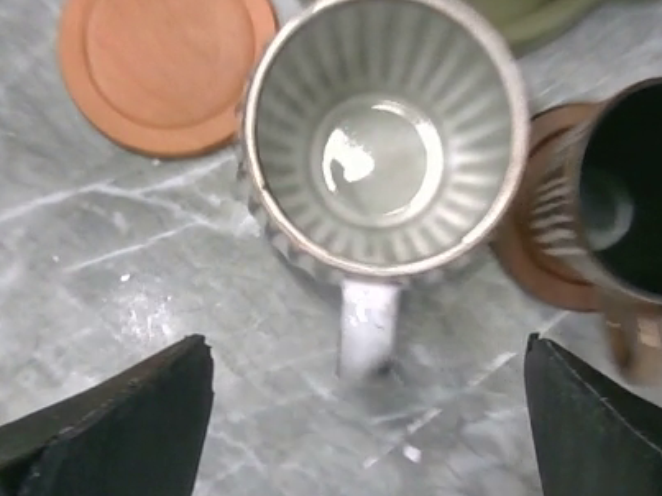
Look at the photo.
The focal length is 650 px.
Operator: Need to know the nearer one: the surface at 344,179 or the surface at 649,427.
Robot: the surface at 649,427
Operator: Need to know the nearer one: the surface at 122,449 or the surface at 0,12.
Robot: the surface at 122,449
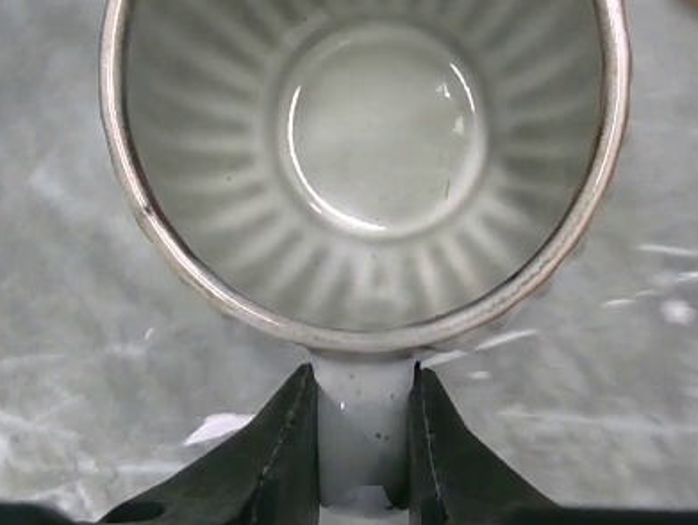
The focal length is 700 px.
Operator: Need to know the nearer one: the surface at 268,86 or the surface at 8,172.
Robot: the surface at 268,86
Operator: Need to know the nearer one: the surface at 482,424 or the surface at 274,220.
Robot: the surface at 274,220
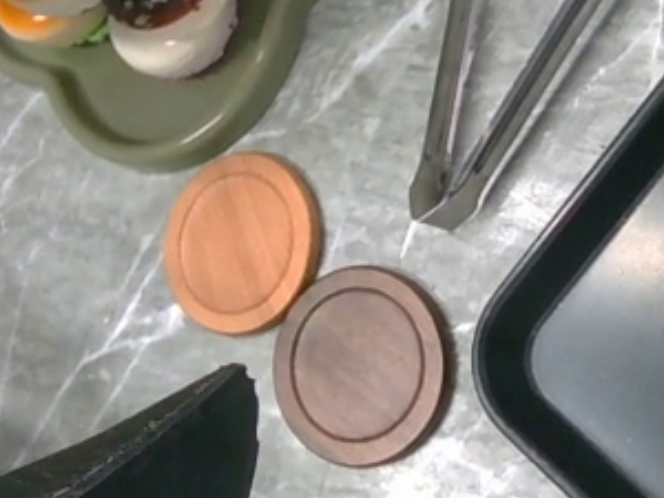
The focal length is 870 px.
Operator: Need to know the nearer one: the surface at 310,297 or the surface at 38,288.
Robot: the surface at 310,297
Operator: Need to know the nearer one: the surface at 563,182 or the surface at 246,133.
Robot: the surface at 563,182
